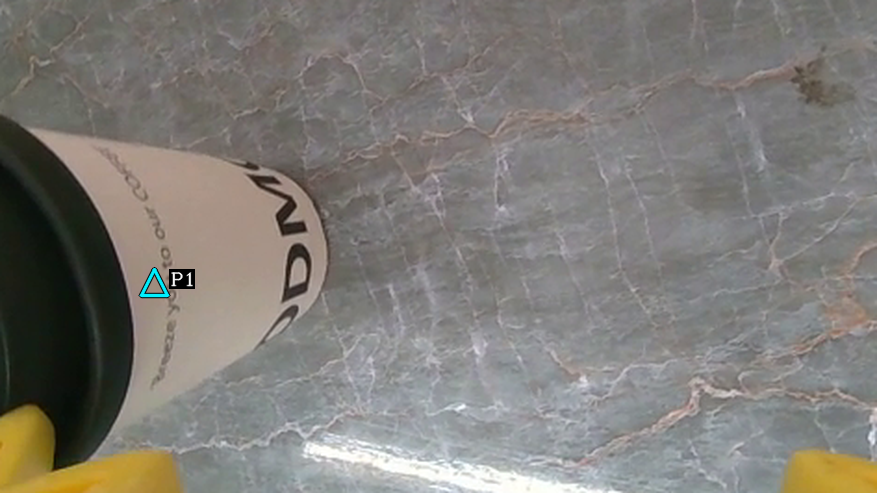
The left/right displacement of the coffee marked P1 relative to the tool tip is 71mm to the left.
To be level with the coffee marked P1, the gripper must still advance 68mm.
